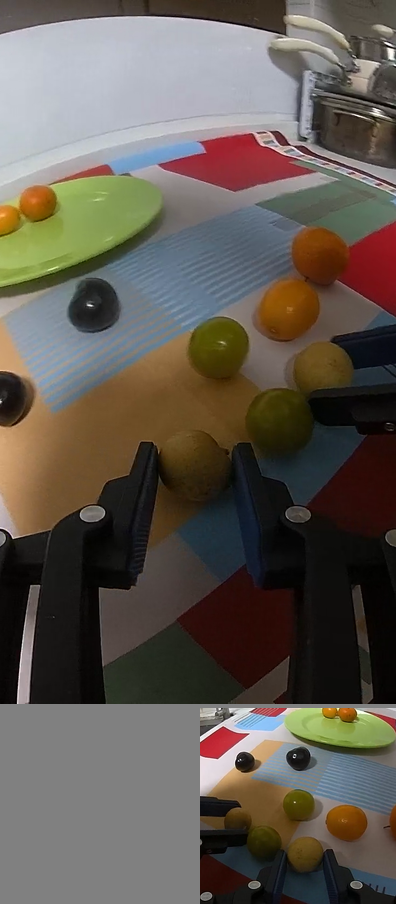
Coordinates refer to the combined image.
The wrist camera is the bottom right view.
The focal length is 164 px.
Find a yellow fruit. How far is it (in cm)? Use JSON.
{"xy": [304, 853], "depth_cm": 10.9}
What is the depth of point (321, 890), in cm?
11.5
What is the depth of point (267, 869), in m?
0.09
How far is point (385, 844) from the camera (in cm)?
13.7
